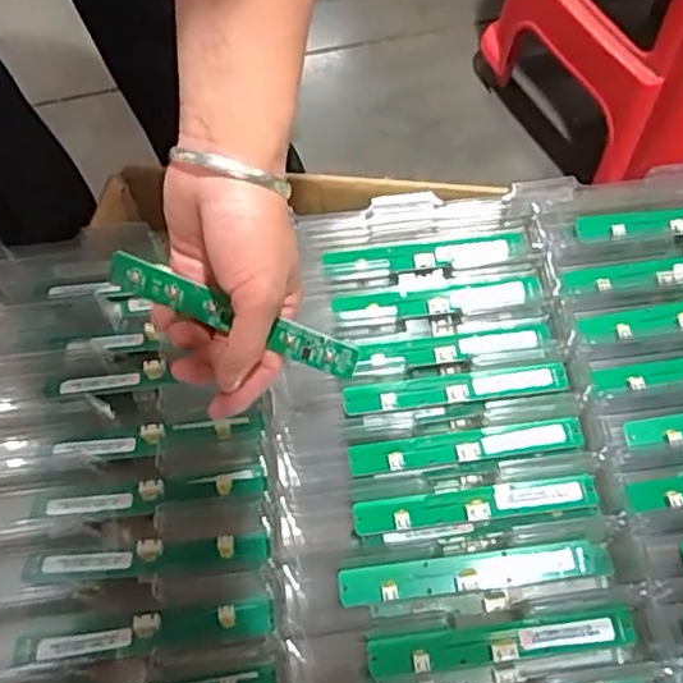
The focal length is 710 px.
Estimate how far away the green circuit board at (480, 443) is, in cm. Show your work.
Endpoints: (349, 463), (581, 431)
True span ≈ 14.0 cm
Span in the image = √((581 - 349)² + (463 - 431)²) = 234 px
Distance = focal length × true span / span in the image = 710 × 14.0 / 234 = 42.5 cm
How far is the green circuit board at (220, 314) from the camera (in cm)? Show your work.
Endpoints: (109, 264), (355, 367)
True span ≈ 13.8 cm
Span in the image = √((355 - 109)² + (367 - 264)²) = 267 px
Distance = focal length × true span / span in the image = 710 × 13.8 / 267 = 36.7 cm
